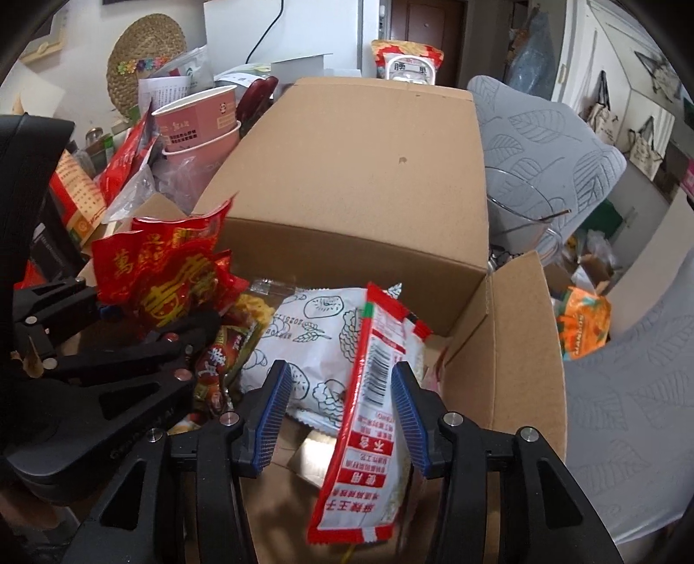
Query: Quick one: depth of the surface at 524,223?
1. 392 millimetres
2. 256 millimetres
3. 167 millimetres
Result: 3
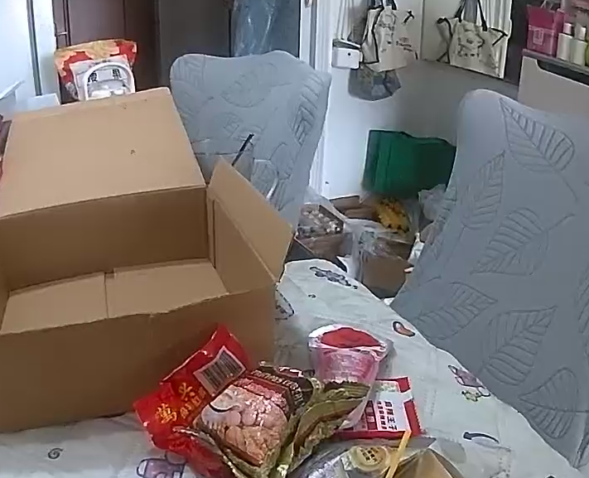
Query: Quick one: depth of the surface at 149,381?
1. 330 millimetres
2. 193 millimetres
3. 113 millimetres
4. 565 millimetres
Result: 1
